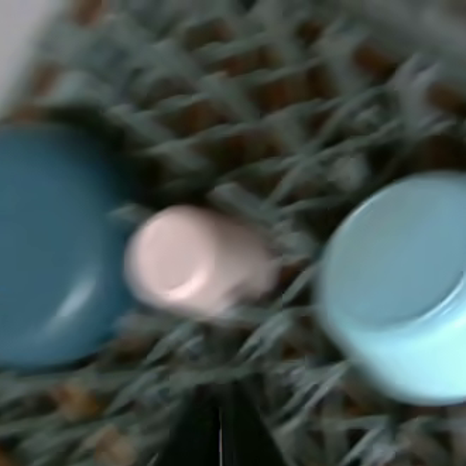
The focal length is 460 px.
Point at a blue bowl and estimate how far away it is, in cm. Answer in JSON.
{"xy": [21, 237], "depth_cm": 32.2}
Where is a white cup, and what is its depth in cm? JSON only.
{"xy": [448, 283], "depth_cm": 20.7}
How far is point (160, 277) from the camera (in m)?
0.270
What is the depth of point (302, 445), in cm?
31.4
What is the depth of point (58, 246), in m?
0.317
